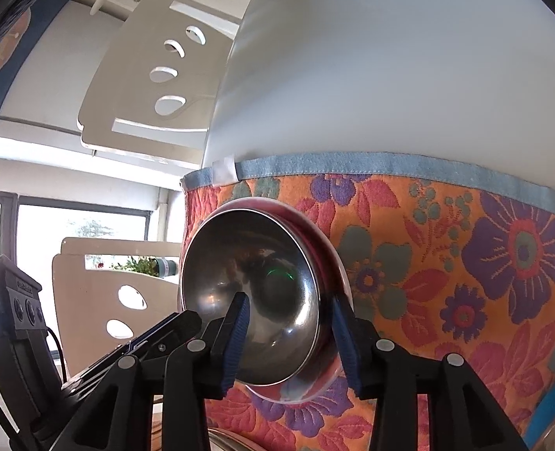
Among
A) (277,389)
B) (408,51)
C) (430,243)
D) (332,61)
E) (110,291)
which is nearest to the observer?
(277,389)

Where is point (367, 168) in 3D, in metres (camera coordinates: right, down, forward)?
(0.072, -0.047, 0.183)

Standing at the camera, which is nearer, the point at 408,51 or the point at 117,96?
the point at 408,51

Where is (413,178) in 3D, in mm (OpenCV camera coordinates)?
(103, -37, 162)

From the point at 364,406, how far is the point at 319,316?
13.0 centimetres

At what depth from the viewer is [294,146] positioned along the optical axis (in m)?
0.22

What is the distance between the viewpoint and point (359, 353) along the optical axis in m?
0.07

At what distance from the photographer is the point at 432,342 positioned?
0.14 metres

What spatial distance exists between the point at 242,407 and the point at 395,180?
0.28m

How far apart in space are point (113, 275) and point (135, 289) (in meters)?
0.04

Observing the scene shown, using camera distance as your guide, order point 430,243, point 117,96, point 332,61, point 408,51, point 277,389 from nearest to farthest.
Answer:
point 277,389 → point 430,243 → point 408,51 → point 332,61 → point 117,96

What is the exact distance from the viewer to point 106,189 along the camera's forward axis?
3.840 feet

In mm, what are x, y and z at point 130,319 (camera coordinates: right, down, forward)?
(-243, 150, 322)

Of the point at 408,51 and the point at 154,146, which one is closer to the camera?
the point at 408,51

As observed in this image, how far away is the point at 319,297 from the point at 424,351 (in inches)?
4.34

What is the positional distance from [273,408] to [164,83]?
472mm

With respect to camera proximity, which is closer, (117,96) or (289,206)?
(289,206)

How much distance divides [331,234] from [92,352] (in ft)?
1.32

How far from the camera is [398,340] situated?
0.496 feet

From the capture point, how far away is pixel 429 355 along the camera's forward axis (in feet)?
0.45

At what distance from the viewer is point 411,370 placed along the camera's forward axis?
5.9 centimetres

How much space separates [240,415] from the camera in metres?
0.22

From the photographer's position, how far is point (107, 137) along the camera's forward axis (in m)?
0.26
